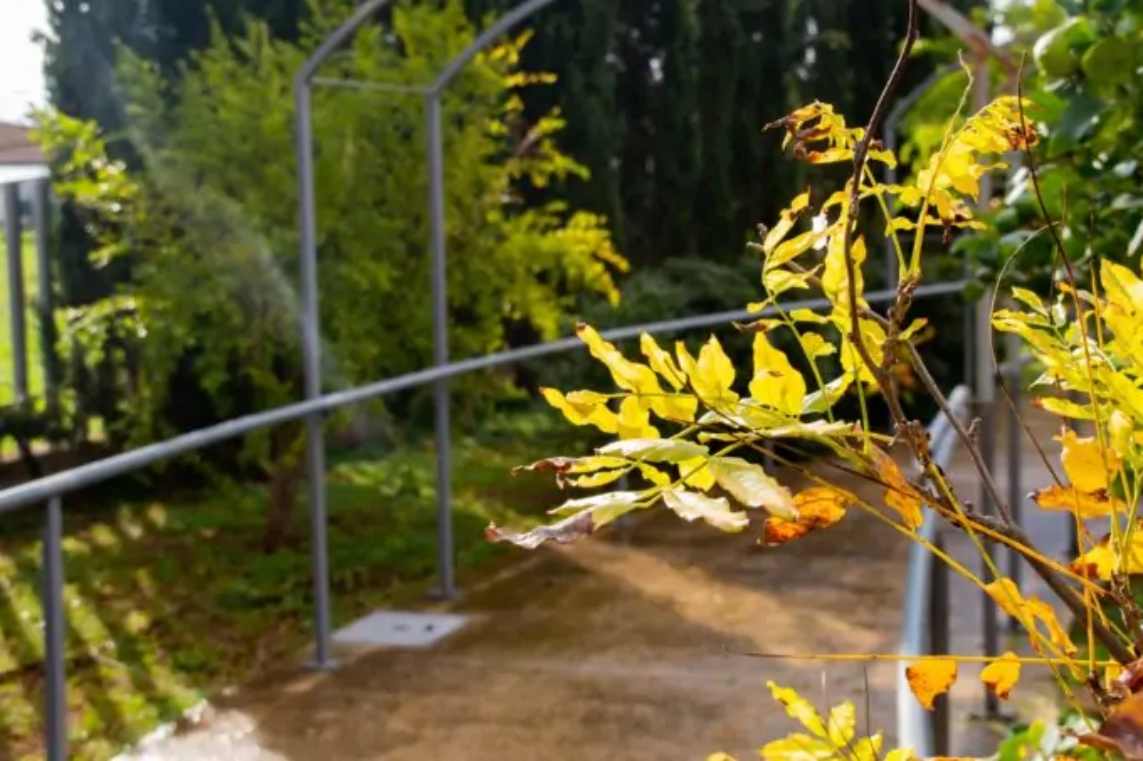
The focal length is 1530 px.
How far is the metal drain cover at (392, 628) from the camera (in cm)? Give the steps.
Edge pixels: (333, 638), (467, 617)
True size: about 38.9 cm
Apparent size = sqrt((467 - 333)^2 + (638 - 617)^2) = 136 px
Depth = focal length * true size / apparent size = 1530 * 38.9 / 136 = 437.6 cm
